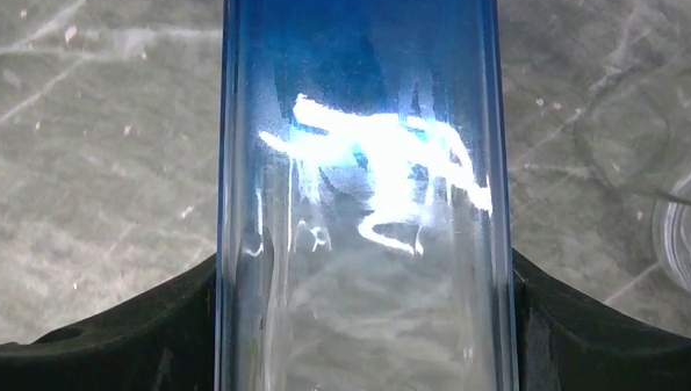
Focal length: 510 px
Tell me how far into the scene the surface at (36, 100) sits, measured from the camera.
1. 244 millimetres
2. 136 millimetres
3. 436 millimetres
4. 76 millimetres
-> 1
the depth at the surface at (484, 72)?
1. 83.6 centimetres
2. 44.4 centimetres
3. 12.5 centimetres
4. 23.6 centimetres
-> 3
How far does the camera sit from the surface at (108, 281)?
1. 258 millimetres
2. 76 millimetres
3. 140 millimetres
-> 1
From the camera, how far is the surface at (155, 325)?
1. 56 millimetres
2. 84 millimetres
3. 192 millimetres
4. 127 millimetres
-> 2
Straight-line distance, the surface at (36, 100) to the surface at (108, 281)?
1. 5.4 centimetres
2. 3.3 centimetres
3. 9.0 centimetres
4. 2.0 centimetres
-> 3
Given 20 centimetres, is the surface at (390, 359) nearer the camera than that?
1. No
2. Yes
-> 2
